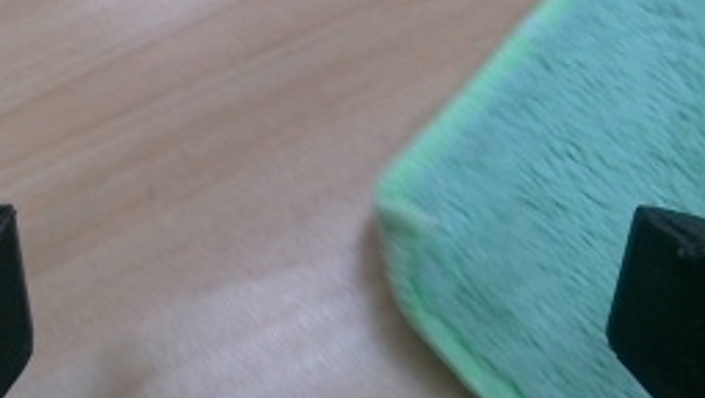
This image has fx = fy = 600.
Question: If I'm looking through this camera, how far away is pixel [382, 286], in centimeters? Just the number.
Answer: 12.8

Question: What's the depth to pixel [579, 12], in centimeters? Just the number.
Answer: 16.8

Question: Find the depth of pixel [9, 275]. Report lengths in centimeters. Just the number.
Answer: 7.6

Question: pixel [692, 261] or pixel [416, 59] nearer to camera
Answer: pixel [692, 261]

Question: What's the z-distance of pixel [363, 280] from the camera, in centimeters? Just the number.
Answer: 12.8

